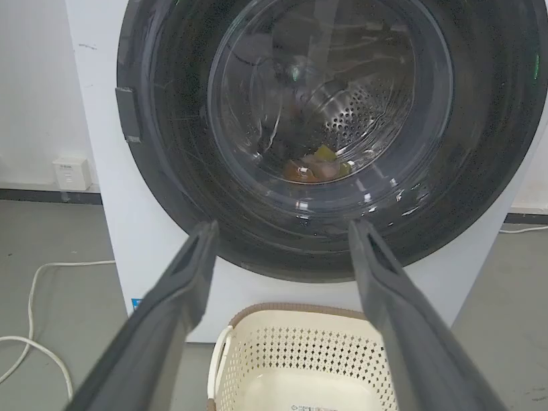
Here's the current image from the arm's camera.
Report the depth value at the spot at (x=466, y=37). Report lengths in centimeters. 35.5 cm
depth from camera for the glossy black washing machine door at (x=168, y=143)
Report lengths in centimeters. 41.4 cm
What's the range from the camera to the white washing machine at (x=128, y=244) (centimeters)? 51.8 cm
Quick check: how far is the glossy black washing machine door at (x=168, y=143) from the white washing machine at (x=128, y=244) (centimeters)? 19.8 cm
